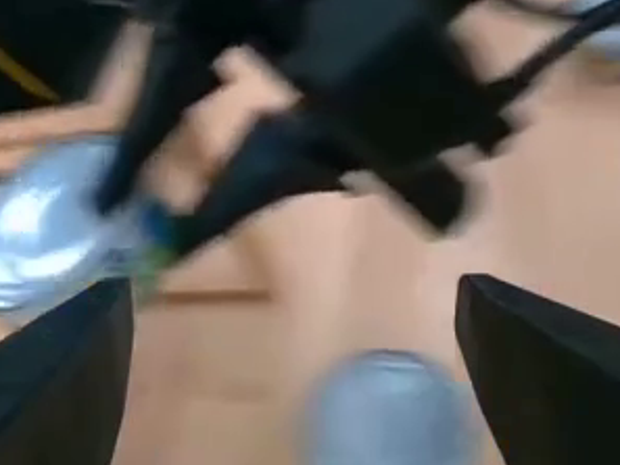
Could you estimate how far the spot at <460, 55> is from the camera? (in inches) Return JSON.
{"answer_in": 6.8}

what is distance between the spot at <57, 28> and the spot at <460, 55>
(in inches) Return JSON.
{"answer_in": 70.9}

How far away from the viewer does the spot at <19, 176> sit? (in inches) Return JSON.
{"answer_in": 11.0}

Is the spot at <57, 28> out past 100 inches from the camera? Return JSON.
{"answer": false}

